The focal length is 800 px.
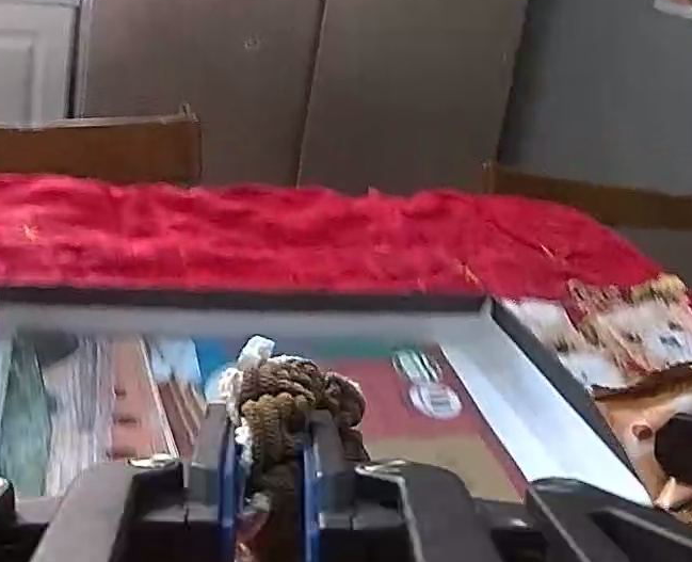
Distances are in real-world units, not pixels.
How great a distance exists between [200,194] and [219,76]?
86.6 cm

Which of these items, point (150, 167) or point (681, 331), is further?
point (150, 167)

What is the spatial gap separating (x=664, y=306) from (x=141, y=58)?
108.9 centimetres

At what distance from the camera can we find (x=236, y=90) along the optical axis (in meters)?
1.480

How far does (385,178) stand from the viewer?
166.0cm

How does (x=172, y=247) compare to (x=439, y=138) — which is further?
(x=439, y=138)

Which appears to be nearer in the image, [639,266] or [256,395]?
[256,395]

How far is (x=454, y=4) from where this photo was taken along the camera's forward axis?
155.8 centimetres

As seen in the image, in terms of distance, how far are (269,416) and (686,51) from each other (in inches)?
54.77

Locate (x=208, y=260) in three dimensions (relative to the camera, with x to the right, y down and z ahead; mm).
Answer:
(-99, -15, 569)

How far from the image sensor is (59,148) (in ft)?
2.579

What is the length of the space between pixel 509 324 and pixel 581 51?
1.221 metres

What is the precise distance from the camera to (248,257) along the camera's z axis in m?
0.586

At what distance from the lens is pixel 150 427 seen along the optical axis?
380 millimetres

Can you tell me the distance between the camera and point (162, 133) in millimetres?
835

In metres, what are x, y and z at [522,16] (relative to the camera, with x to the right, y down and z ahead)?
(0.392, -0.565, 1.626)

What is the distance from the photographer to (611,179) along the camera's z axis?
1.503 metres

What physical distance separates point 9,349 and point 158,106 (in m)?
1.116

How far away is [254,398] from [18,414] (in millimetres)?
262

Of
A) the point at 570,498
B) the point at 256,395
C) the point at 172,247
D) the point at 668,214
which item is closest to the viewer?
the point at 570,498

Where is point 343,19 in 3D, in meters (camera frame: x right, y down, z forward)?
(0.001, -0.508, 1.492)

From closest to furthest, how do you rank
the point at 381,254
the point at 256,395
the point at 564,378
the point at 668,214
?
the point at 256,395 < the point at 564,378 < the point at 381,254 < the point at 668,214

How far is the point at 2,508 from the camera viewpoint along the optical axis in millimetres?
85
